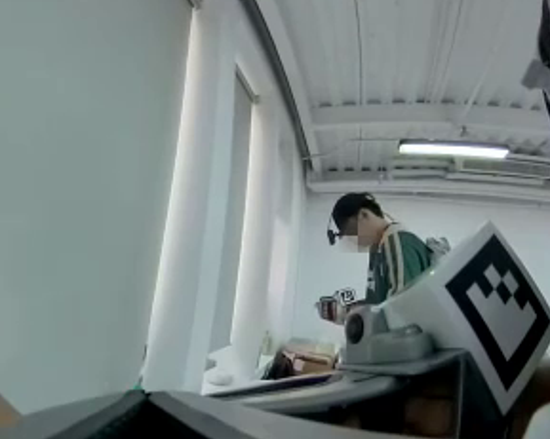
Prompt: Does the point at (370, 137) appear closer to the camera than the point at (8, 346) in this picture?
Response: no

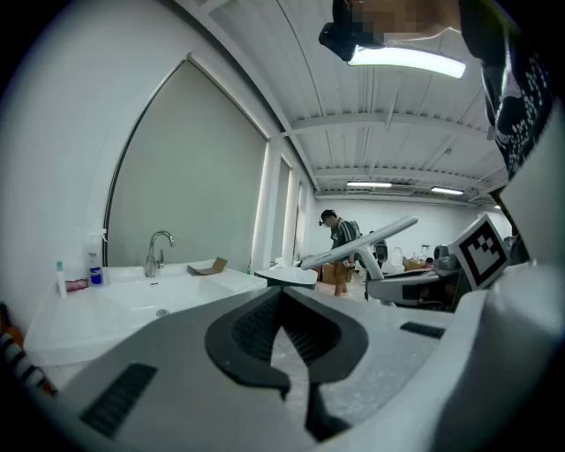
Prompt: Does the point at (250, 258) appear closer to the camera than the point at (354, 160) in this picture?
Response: yes

